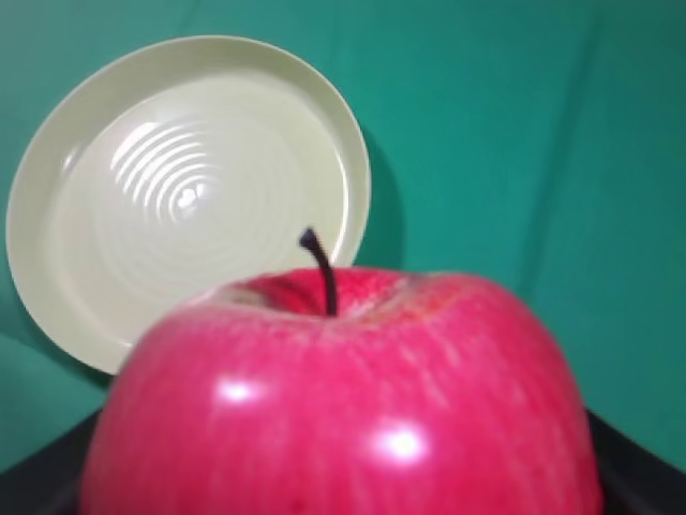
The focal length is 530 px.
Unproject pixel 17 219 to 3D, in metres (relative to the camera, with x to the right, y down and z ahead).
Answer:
(-0.166, -0.015, 0.273)

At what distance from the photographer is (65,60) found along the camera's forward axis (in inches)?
12.90

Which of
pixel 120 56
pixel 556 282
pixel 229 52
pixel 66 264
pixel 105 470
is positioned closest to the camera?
pixel 105 470

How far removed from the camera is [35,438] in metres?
0.25

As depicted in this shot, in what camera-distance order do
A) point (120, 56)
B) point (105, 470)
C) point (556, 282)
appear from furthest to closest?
point (120, 56), point (556, 282), point (105, 470)

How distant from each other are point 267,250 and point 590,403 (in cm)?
16.5

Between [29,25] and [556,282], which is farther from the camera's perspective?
[29,25]

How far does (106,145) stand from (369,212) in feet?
0.50

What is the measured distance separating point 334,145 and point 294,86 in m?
0.04

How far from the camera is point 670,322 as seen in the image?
9.46 inches

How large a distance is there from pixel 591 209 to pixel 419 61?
0.406 feet

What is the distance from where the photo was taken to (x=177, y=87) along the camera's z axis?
30.7 cm

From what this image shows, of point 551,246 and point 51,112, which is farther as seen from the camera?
point 51,112

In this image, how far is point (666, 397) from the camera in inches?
9.05

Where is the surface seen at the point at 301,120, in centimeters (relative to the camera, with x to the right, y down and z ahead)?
(-2.2, -7.1, 29.1)

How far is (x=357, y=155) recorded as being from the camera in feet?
0.88

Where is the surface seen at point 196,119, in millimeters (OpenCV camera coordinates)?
(-82, -73, 300)

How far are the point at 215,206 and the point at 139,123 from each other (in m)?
0.07

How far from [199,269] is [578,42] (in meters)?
0.24

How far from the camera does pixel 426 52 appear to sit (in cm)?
30.3

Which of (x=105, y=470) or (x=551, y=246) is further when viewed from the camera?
(x=551, y=246)

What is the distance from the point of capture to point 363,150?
0.26 metres

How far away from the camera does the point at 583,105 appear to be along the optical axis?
281 millimetres
